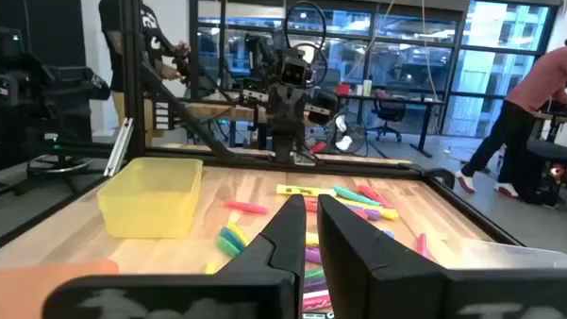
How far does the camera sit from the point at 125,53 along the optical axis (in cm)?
69.1

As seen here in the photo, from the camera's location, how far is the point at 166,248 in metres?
0.426

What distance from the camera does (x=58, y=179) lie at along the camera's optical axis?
2.603 m

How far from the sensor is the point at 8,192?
93.75 inches

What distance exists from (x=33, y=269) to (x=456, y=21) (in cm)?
506.3

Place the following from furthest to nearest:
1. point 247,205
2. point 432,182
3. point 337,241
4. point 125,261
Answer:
point 432,182
point 247,205
point 125,261
point 337,241

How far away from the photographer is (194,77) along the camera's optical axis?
1989 millimetres

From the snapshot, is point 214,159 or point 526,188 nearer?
point 214,159

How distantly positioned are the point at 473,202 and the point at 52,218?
3.325 m

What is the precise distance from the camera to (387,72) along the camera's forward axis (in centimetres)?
434.7

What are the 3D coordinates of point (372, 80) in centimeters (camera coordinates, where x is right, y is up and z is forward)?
(127.5, 113.1, 438.1)

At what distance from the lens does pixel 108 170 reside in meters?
0.665

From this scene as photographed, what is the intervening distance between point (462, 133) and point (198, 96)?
434.8cm

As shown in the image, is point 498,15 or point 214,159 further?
point 498,15

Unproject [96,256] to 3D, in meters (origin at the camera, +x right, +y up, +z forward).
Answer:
(-0.242, -0.126, 0.399)

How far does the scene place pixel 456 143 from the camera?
4990mm

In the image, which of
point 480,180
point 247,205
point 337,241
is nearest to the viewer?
point 337,241

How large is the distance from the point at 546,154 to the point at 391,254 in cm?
389.8

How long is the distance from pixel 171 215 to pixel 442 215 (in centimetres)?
49.5

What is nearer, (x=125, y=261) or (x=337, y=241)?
(x=337, y=241)

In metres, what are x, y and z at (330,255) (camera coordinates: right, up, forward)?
(0.014, -0.028, 0.089)

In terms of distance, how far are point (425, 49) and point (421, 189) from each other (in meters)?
4.210

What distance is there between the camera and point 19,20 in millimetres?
2540
